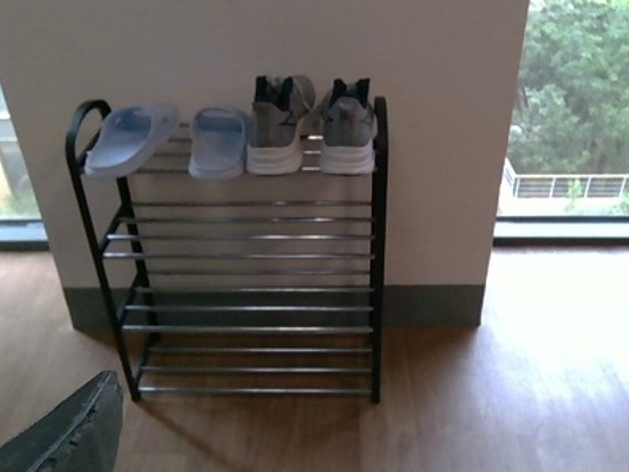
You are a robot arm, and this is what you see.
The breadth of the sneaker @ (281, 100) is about 7.2 centimeters.
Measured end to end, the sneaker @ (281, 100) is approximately 14.6 centimeters.
